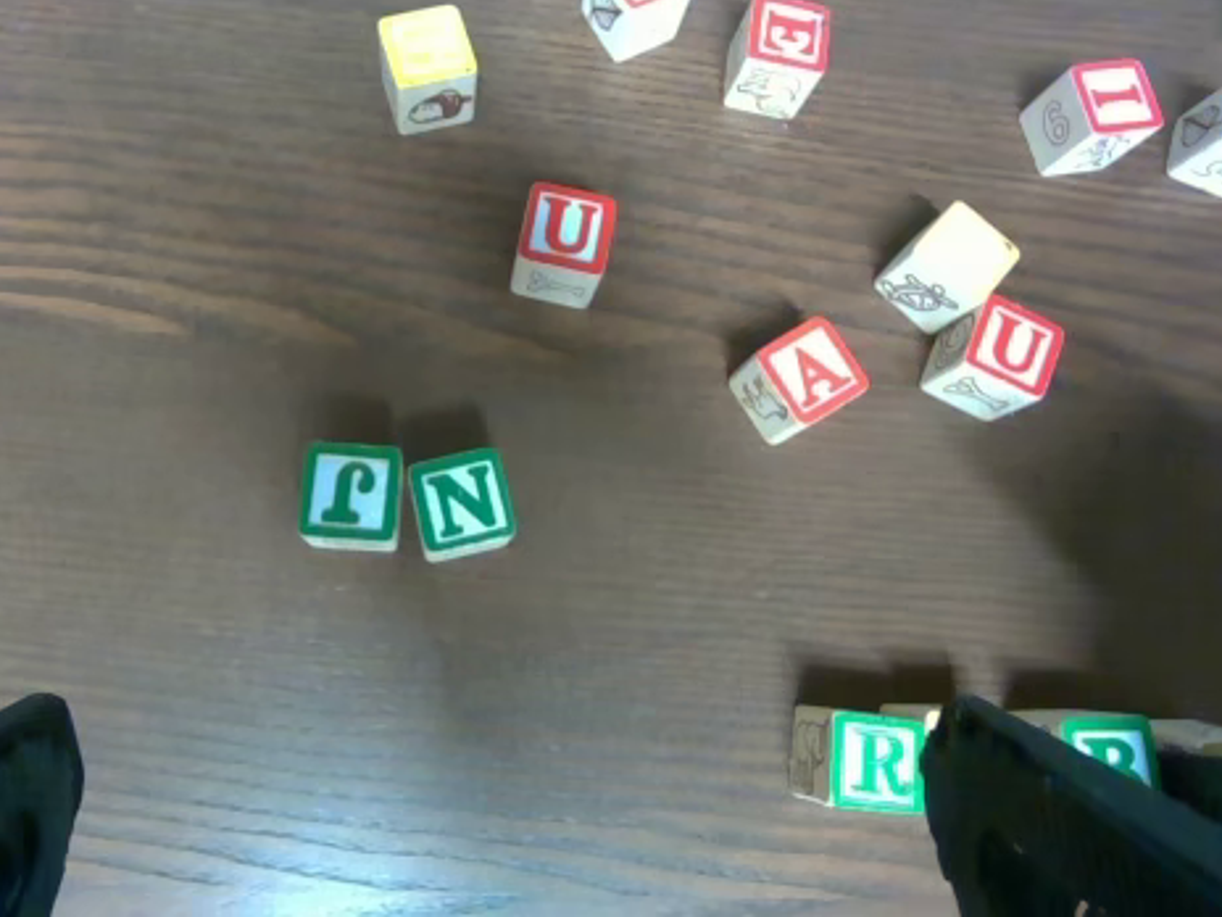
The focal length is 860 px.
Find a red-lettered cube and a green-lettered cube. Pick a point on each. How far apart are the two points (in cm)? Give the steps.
Red-lettered cube: pixel (799, 378), depth ~ 28.6 cm
Green-lettered cube: pixel (348, 491), depth ~ 26.7 cm
Difference in the image plane ~ 15.2 cm
Depth difference = 28.6 - 26.7 = 1.9 cm
Straight-line distance = sqrt(difference in the image plane**2 + depth difference**2) = sqrt(15.2**2 + 1.9**2) = 15.3 cm
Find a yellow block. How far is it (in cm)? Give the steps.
Position in the image: (425, 38)
Opposite edges: (389, 54), (466, 37)
Apparent size = sqrt((466 - 389)**2 + (54 - 37)**2) = 79 px
True size ~ 2.8 cm
Depth = focal length * true size / apparent size = 860 * 2.8 / 79 = 30.5 cm
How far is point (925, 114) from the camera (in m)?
0.35
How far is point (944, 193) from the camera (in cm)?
34.2
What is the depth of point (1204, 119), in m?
0.34
